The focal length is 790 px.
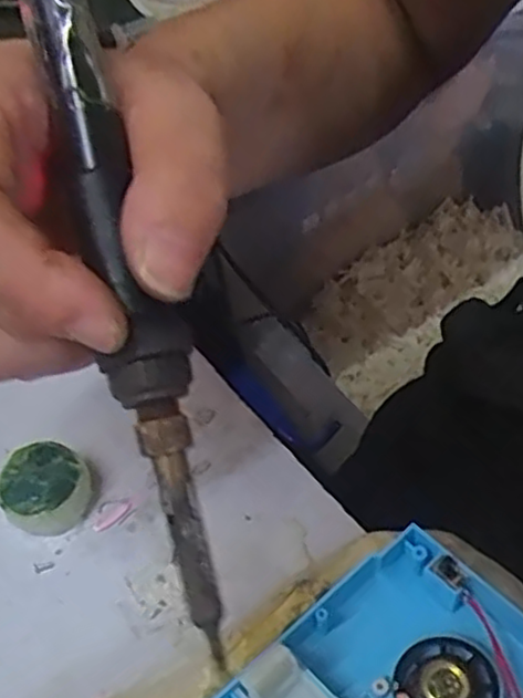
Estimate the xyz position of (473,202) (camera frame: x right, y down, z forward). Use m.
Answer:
(0.297, -0.200, 1.118)

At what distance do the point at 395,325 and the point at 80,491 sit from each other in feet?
2.54

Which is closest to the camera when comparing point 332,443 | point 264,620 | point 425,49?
point 264,620

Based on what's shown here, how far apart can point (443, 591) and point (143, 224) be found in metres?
0.14

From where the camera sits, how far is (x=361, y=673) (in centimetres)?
21.8

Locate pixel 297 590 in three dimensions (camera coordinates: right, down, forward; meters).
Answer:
(0.011, 0.071, 0.225)

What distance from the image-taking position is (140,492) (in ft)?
0.99

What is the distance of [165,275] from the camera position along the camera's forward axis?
17.9cm

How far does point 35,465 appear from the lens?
0.970 ft

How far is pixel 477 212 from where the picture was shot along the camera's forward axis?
1117 mm

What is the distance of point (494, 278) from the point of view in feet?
3.50

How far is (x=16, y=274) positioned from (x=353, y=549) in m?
0.13

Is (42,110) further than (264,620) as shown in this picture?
No

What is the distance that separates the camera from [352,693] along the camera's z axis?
21.3 centimetres

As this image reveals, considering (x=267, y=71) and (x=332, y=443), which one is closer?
(x=267, y=71)

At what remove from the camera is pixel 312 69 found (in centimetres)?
32.9

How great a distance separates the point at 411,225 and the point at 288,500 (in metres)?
0.86

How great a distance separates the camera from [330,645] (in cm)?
22.3

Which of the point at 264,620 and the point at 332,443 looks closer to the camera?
the point at 264,620

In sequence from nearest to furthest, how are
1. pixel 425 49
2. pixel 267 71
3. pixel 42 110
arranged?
pixel 42 110 → pixel 267 71 → pixel 425 49

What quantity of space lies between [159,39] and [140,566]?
177 millimetres

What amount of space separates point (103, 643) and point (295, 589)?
8.1cm

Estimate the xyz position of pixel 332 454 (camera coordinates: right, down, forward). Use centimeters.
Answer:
(6.9, 10.4, 76.4)
